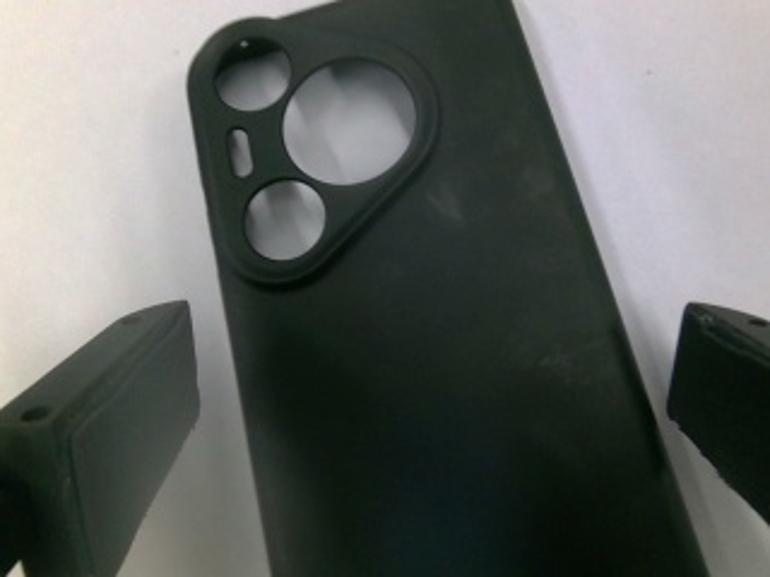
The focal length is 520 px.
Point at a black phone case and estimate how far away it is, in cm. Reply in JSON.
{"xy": [458, 450], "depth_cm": 8.7}
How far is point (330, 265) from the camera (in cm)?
10.8
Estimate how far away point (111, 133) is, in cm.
13.2
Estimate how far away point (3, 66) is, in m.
0.141
